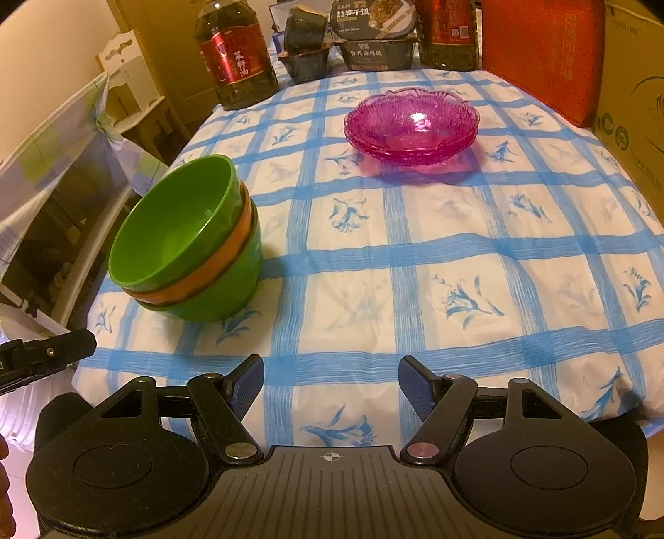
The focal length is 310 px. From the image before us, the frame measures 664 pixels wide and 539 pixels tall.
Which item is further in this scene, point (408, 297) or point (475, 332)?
point (408, 297)

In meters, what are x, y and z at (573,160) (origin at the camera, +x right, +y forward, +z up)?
(0.357, 0.324, 0.187)

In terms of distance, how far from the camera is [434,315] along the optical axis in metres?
0.257

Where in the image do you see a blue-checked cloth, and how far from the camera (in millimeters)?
[477,257], 272 millimeters

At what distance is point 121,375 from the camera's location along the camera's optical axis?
29.1 cm

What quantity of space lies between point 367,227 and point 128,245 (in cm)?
25.3

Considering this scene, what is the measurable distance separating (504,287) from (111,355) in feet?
1.443

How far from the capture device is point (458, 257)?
28.1cm

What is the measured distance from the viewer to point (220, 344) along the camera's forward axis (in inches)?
11.29

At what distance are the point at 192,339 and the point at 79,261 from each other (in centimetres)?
76.1

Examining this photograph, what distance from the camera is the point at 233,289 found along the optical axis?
0.255 meters

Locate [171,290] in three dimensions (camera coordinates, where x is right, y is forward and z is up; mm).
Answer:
(-122, 216, -2)

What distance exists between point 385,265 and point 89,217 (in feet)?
4.156

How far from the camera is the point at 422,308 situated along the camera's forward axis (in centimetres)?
26.3

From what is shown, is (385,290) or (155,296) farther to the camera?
(385,290)

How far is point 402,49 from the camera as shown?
53.7cm

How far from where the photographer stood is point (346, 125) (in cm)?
37.5

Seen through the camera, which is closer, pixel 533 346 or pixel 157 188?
pixel 533 346
